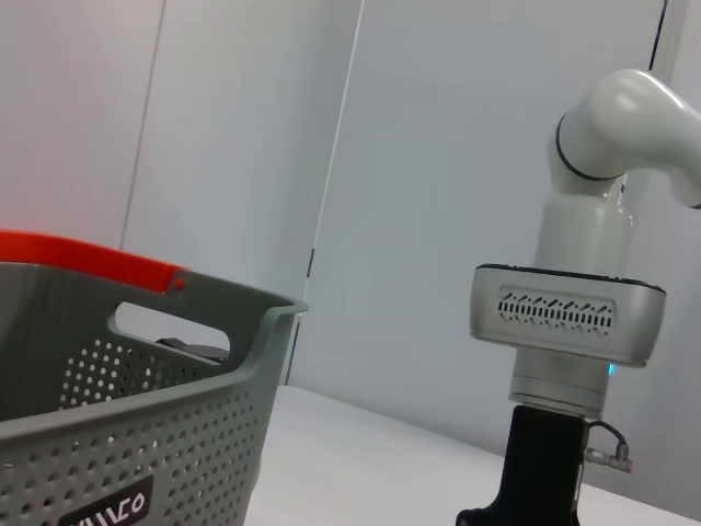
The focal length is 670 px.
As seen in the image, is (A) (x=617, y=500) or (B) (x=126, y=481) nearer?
(B) (x=126, y=481)

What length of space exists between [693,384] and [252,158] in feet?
1.997

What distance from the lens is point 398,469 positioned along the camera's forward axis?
0.740 m

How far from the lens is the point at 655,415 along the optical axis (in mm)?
846

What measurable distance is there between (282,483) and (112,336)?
0.225 metres

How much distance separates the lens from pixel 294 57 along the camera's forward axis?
32.62 inches

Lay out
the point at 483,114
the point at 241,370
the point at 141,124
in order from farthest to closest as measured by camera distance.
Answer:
the point at 483,114, the point at 141,124, the point at 241,370

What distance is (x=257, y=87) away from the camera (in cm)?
77.3

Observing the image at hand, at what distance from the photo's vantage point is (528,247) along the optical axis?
892 millimetres

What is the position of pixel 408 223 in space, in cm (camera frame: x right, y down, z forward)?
(9.1, -6.3, 94.3)

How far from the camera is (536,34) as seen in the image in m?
0.891

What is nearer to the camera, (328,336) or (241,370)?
(241,370)

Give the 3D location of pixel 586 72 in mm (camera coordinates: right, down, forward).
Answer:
(314, -252, 871)

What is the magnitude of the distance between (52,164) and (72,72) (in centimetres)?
7.6

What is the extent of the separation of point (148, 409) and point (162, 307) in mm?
215

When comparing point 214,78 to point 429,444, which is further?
point 429,444

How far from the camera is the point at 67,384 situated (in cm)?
53.2

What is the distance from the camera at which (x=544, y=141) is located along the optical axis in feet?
2.908

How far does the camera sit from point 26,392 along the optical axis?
1.731ft

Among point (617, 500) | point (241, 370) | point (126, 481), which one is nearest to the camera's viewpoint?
point (126, 481)

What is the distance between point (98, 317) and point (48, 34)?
22.0 centimetres

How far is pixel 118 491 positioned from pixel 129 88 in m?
0.402

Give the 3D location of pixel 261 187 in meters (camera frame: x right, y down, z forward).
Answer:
(-0.102, -0.099, 0.823)
